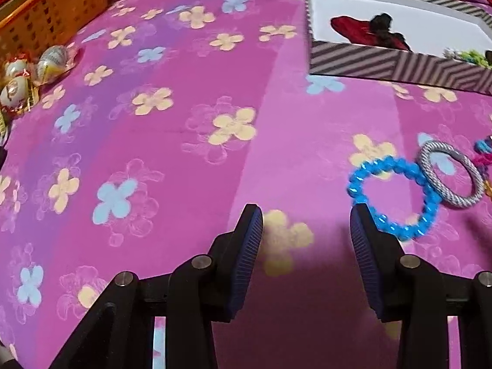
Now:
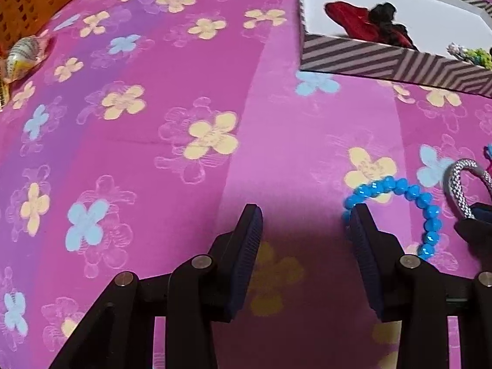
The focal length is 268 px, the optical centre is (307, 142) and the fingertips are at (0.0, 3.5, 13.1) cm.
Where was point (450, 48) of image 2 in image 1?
[445, 53]
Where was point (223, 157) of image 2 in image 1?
[243, 142]
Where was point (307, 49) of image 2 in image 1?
[314, 54]
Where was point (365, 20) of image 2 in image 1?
[367, 31]
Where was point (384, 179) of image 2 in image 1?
[385, 158]
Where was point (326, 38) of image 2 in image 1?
[331, 44]
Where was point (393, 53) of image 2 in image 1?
[390, 55]
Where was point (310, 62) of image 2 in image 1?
[318, 66]
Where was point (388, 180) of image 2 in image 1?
[389, 160]
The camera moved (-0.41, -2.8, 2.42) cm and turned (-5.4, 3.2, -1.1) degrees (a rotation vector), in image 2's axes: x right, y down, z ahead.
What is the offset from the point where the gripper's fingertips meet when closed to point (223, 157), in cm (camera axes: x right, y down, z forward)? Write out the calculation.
Match in image 1: (243, 142)
Lens distortion: small
Without the rotation = (243, 142) rotated by (5.4, -3.2, 1.1) degrees = (227, 115)
Disparity in y = 115 - 157 = -42 px
Pixels from centre = 115 - 142 = -27 px
Depth = (focal length · move down - pixels from centre · move ahead) / disparity = (268 · (-2.8) - (-27) · 2.42) / (-42) = (-750.4 - (-65.34)) / (-42) = -685.06 / (-42) = 16.3 cm
Right of the camera ≈ -5.3 cm
Down from the camera ≈ 0.9 cm
Offset = (right, down, depth) - fingertips = (-5.3, 0.9, 16.3) - (0.0, 3.5, 13.1) = (-5.3, -2.6, 3.2) cm
Between the fingers? no
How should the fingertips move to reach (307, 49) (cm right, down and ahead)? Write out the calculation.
Match in image 1: (314, 54)
Lens distortion: small
Without the rotation = (314, 54) rotated by (5.4, -3.2, 1.1) degrees = (301, 25)
Disparity in y = 25 - 49 = -24 px
Pixels from centre = 25 - 142 = -117 px
Depth = (focal length · move down - pixels from centre · move ahead) / disparity = (268 · (-2.8) - (-117) · 2.42) / (-24) = (-750.4 - (-283.14)) / (-24) = -467.26 / (-24) = 19.5 cm
Right of the camera ≈ 0.0 cm
Down from the camera ≈ -7.0 cm
Offset = (right, down, depth) - fingertips = (0.0, -7.0, 19.5) - (0.0, 3.5, 13.1) = (0.0, -10.5, 6.4) cm
Between the fingers? no
